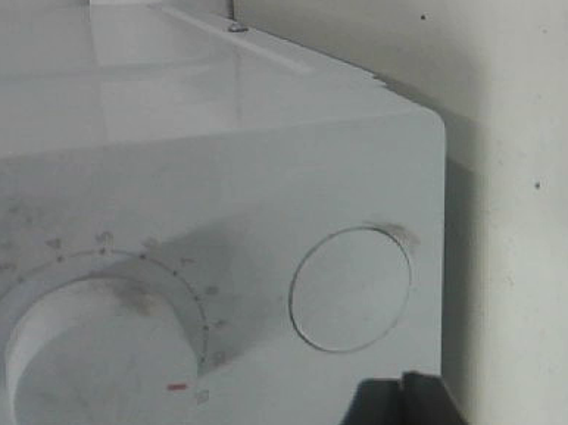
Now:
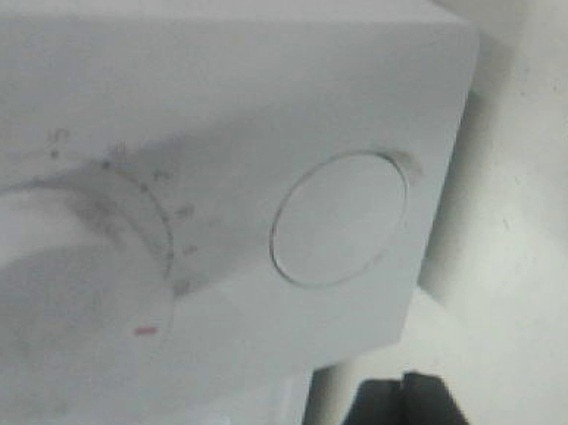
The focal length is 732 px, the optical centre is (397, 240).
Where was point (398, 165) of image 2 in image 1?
[393, 236]
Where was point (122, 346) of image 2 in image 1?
[161, 398]
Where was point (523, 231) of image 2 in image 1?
[523, 284]
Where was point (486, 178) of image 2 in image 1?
[489, 244]
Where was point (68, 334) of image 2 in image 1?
[116, 388]
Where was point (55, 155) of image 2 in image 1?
[103, 251]
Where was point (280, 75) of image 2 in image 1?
[271, 174]
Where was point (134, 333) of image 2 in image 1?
[169, 386]
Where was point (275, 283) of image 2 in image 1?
[302, 349]
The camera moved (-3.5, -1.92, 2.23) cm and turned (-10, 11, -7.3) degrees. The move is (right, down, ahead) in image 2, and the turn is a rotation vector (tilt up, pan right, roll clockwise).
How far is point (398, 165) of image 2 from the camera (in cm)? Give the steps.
Match in image 1: (393, 236)
Lens distortion: small
With the camera's turn undone = (393, 236) rotated by (10, -11, 7.3) degrees = (258, 96)
Disparity in x = 258 − 398 = -140 px
Pixels from centre = 258 − 397 = -139 px
Depth = (focal length × move right − pixels from centre × move ahead) ÷ disparity = (732 × (-3.5) − (-139) × 2.23) ÷ (-140) = (-2562 − (-309.97)) ÷ (-140) = -2252.03 ÷ (-140) = 16.1 cm
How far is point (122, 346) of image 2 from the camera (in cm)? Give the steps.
Match in image 1: (161, 398)
Lens distortion: small
With the camera's turn undone = (161, 398) rotated by (10, -11, 7.3) degrees = (-12, 233)
Disparity in x = -12 − 122 = -134 px
Pixels from centre = -12 − 397 = -409 px
Depth = (focal length × move right − pixels from centre × move ahead) ÷ disparity = (732 × (-3.5) − (-409) × 2.23) ÷ (-134) = (-2562 − (-912.07)) ÷ (-134) = -1649.93 ÷ (-134) = 12.3 cm
